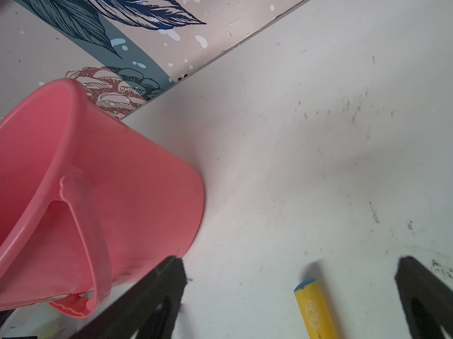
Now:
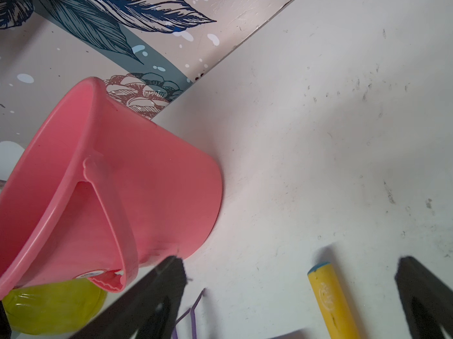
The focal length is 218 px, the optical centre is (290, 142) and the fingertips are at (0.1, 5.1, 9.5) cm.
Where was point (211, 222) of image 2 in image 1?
[191, 235]
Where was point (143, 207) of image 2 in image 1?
[120, 223]
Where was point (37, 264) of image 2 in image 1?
out of view
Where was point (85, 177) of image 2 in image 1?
[62, 196]
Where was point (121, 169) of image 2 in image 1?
[99, 184]
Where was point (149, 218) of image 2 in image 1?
[125, 234]
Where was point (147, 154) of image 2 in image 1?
[130, 165]
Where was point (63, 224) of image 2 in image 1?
[30, 246]
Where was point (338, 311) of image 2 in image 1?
[324, 329]
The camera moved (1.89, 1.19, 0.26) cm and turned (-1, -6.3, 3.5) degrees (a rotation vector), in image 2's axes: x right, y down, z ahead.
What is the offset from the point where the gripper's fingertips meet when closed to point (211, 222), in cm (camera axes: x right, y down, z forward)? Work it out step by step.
In image 1: (191, 235)
Lens distortion: small
With the camera's turn undone = (191, 235) rotated by (1, 6.3, -3.5) degrees = (225, 232)
Parallax in x = 225 - 211 = 14 px
Pixels from centre = 225 - 290 = -65 px
Depth = (focal length * move right - pixels from centre * move ahead) / parallax = (218 * 1.89 - (-65) * 0.26) / 14 = (412.02 - (-16.9)) / 14 = 428.92 / 14 = 30.6 cm
Right of the camera: about -11.1 cm
Down from the camera: about 10.5 cm
From the fingertips = (right, down, depth) - fingertips = (-11.1, 10.5, 30.6) - (0.1, 5.1, 9.5) = (-11.2, 5.4, 21.1) cm
Between the fingers? no
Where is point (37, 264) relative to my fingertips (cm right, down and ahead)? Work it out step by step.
In image 1: out of view, so can't triangulate
Depth by eye: about 16.6 cm
Right of the camera: about -19.3 cm
Down from the camera: about 8.7 cm
From the fingertips = (right, down, depth) - fingertips = (-19.3, 8.7, 16.6) - (0.1, 5.1, 9.5) = (-19.4, 3.6, 7.1) cm
Between the fingers? no
